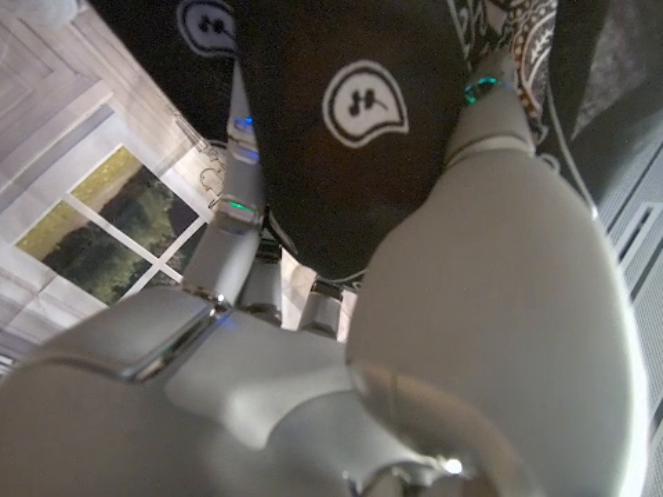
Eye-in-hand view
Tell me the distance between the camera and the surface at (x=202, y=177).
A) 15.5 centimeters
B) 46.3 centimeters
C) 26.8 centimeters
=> B
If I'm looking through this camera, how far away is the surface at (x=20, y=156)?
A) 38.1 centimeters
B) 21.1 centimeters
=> A
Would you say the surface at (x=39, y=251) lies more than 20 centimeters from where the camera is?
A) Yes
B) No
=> A
